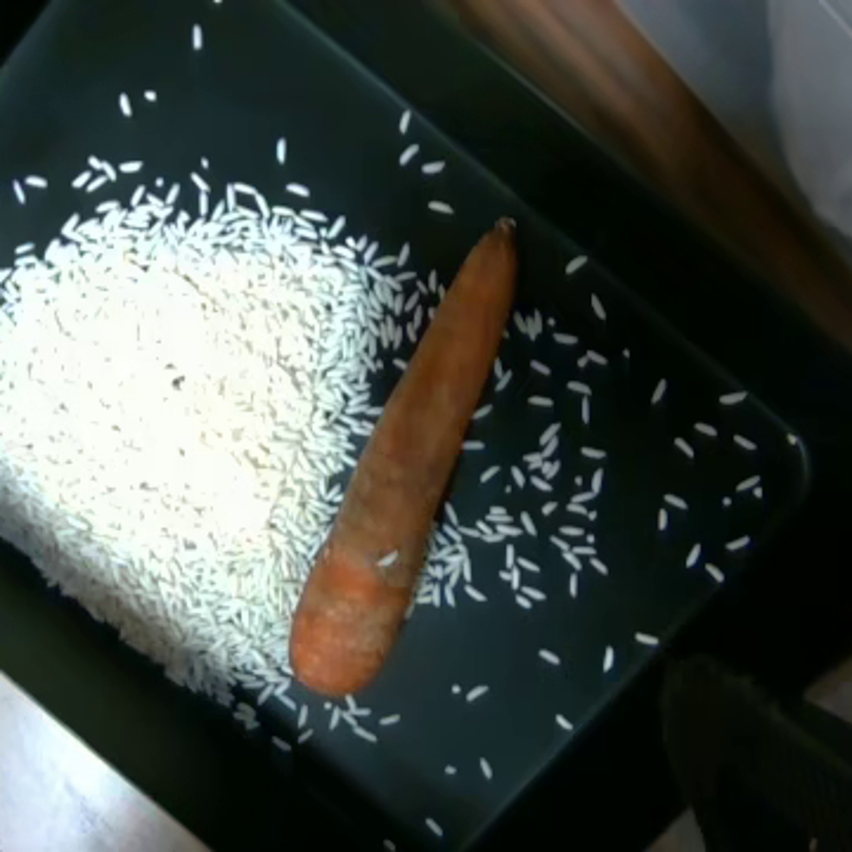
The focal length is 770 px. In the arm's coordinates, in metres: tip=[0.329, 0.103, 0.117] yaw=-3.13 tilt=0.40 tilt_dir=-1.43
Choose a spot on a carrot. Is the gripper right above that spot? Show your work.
Carrot: pixel (363, 581)
Where the gripper would land: (331, 536)
Gap right in the picture ≈ 0.009 m
Gap up in the picture ≈ -0.010 m
Picture right, in the arm's axes = (cos(yaw), sin(yaw)) = (cos(-3.13), sin(-3.13)) = (-1.000, -0.012)
Picture up, in the arm's axes = (-sin(yaw), cos(yaw)) = (0.012, -1.000)
Move = gap right × picture right + gap up × picture up = 0.009 × (-1.000, -0.012) + (-0.010) × (0.012, -1.000) = (-0.009, 0.010) m
Goal = tip + move = (0.329, 0.103) + (-0.009, 0.010) = (0.320, 0.113) m
Distance to move = √((-0.009)² + 0.010²) = 0.013 m
Lined up (within 0.02 m)? 0.013 < 0.02, so yes
